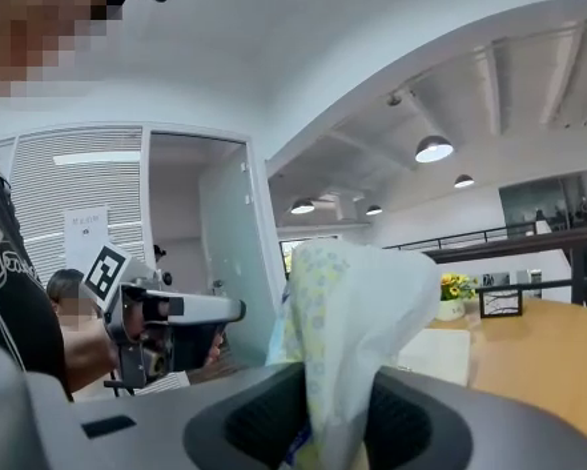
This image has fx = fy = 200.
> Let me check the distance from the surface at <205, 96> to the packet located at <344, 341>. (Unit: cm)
217.4
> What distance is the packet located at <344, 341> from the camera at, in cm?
8.3
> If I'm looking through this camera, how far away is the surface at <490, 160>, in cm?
339.5
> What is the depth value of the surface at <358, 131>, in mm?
3451
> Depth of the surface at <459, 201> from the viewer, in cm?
423.9
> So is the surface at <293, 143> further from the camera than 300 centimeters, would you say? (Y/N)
N
